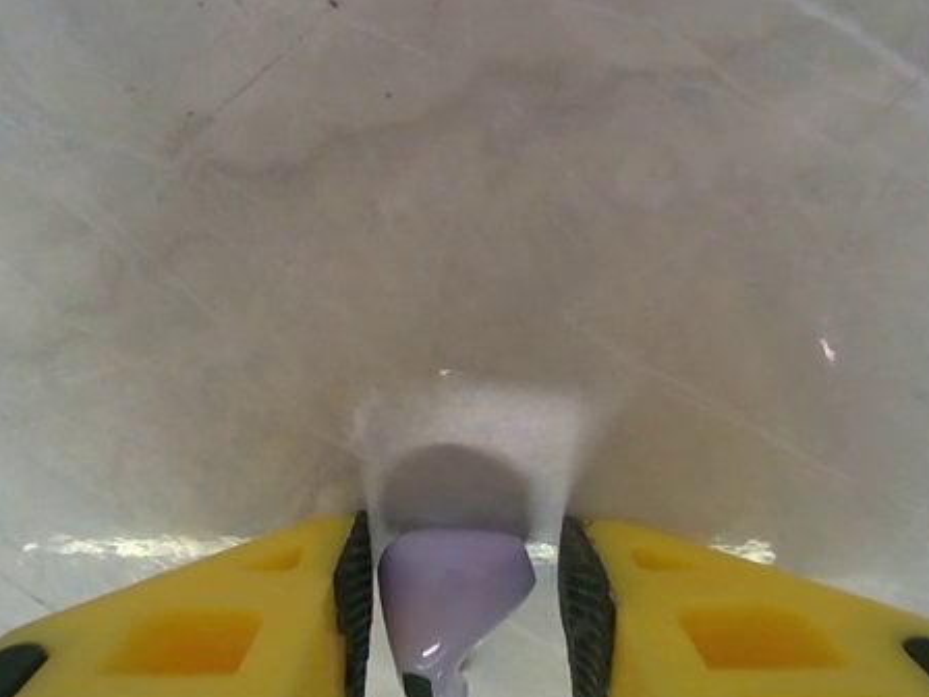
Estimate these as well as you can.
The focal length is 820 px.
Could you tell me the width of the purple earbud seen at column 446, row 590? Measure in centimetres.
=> 1.4 centimetres
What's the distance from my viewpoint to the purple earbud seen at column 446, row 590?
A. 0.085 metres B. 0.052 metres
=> A
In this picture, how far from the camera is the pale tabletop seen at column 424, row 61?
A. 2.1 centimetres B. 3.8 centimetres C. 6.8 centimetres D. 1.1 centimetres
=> C
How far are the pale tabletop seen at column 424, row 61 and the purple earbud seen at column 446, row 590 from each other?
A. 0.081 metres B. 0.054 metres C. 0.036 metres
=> B
